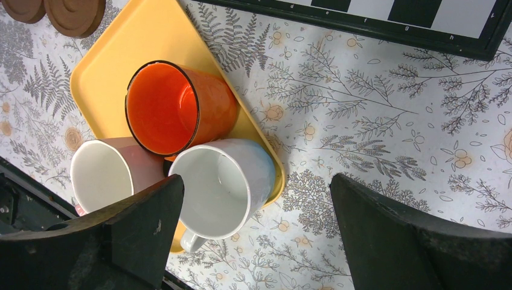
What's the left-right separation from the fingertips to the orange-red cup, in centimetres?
Probably 9.6 cm to the left.
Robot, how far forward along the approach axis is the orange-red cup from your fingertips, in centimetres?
Roughly 16.5 cm ahead of the tips.
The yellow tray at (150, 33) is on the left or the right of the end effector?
Should be left.
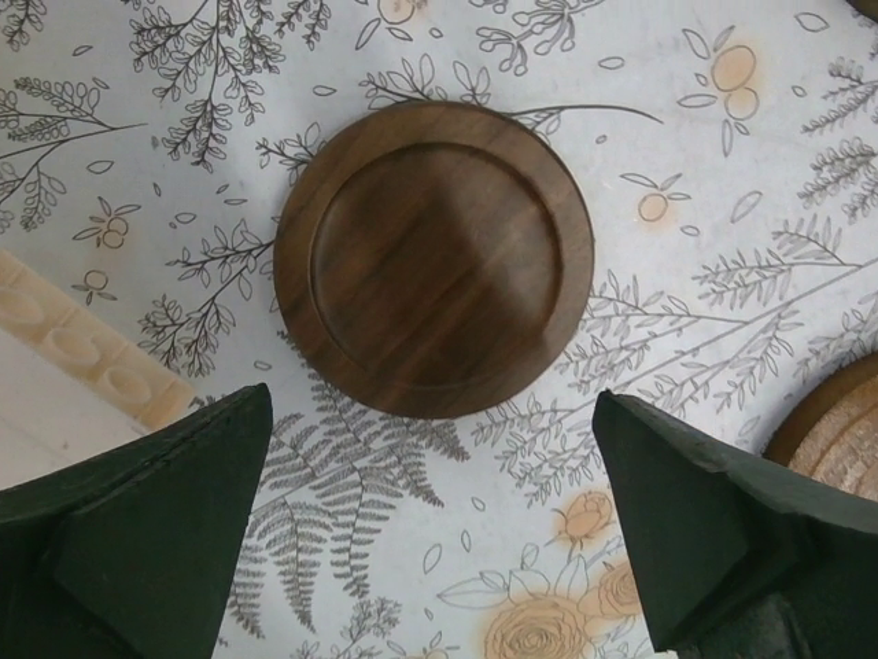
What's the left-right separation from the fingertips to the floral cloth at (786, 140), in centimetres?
Probably 10.2 cm to the right.
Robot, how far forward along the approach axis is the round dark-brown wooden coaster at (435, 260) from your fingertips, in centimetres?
Roughly 3.9 cm ahead of the tips.
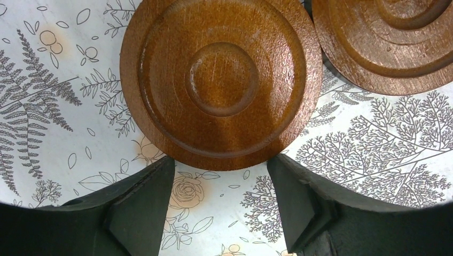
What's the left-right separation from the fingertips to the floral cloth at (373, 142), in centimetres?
Probably 9.8 cm to the right.
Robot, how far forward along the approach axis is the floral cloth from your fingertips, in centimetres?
Roughly 0.8 cm ahead of the tips.
